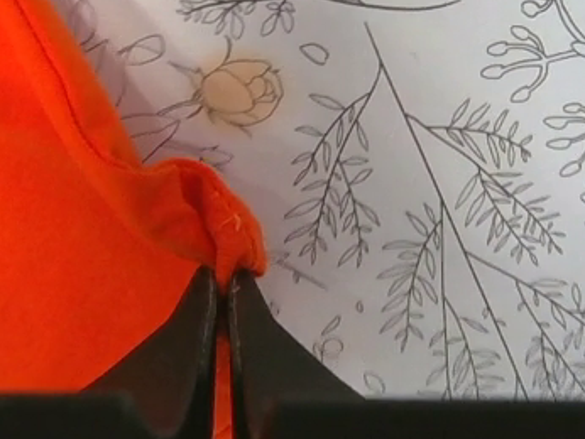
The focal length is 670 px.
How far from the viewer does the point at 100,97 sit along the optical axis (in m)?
0.15

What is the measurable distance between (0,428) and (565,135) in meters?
0.16

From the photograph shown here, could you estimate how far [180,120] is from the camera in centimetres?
16.0

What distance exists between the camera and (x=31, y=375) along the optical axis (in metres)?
0.18

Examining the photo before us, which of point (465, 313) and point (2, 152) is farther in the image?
point (465, 313)

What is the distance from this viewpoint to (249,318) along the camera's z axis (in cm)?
11.0

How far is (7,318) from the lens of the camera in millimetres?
171

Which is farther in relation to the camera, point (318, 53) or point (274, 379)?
point (318, 53)

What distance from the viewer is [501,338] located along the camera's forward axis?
0.613 feet

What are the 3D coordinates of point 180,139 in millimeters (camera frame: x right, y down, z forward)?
(-28, -20, 161)

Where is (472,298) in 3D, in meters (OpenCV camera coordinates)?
(0.047, 0.021, 0.182)

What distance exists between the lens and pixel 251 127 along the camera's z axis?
0.16 meters

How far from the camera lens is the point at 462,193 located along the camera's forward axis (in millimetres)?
172

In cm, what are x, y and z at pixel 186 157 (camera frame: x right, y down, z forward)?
(-2.6, -1.5, 15.9)

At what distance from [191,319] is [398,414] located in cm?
7.8

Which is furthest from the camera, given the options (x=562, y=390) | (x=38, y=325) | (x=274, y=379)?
(x=562, y=390)

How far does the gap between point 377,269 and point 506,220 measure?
0.04 metres

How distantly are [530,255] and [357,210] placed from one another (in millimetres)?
47

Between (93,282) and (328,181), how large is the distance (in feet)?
0.22

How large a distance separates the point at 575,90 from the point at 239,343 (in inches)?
4.44

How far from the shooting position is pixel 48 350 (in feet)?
0.57

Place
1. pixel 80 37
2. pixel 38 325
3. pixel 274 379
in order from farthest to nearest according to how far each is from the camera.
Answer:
1. pixel 38 325
2. pixel 80 37
3. pixel 274 379
